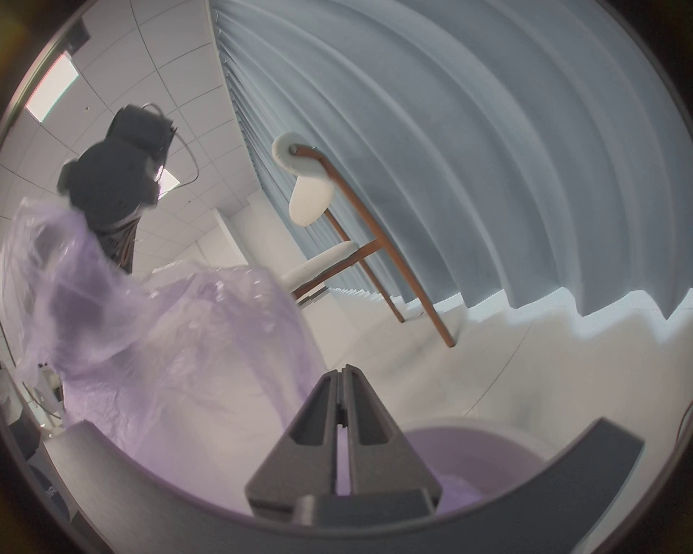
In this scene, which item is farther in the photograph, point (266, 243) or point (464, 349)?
point (266, 243)

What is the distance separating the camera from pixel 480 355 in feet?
1.31

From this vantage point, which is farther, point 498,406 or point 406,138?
point 406,138

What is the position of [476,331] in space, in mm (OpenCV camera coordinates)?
(402, 164, 485)

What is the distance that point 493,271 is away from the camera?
18.79 inches

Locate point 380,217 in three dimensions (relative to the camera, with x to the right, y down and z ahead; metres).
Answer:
(0.143, -0.241, 0.721)

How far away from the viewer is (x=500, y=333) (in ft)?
1.35

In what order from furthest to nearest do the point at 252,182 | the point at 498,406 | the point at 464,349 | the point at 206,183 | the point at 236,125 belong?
the point at 252,182 > the point at 206,183 > the point at 236,125 > the point at 464,349 > the point at 498,406

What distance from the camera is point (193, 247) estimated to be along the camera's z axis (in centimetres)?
314.3

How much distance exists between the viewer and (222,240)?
10.620 ft

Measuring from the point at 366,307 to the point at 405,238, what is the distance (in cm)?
76.0

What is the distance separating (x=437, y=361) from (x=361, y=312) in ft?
2.83

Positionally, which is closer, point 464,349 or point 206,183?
point 464,349

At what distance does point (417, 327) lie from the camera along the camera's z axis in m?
0.73

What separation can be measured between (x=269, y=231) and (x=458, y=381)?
384.2 cm

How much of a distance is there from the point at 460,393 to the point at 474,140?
0.57 metres

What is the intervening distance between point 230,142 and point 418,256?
2.82 meters

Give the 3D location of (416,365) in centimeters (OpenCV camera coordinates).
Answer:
(22.5, 27.5, 53.4)

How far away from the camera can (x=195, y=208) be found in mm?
2489

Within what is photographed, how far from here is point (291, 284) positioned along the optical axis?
0.42 m

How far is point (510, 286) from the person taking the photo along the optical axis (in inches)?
15.15

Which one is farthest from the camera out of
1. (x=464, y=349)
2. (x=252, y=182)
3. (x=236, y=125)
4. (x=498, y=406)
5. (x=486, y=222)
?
(x=252, y=182)

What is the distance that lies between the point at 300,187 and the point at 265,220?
3.24m
